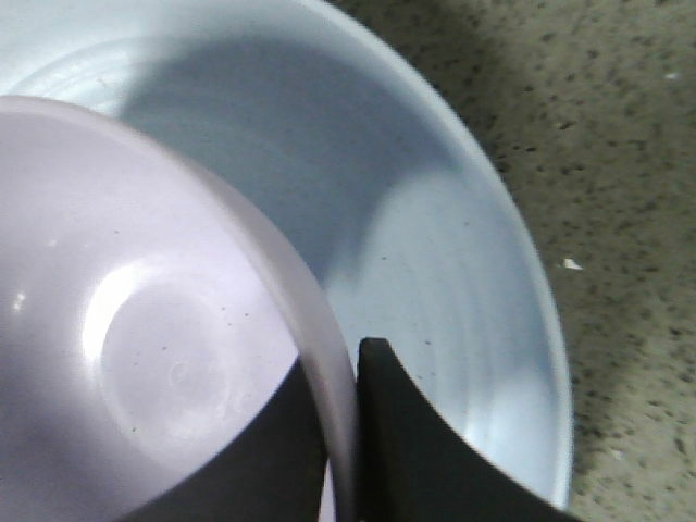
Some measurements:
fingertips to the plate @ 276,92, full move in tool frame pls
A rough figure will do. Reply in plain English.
Estimate: 2 cm left, 6 cm up and 5 cm forward.

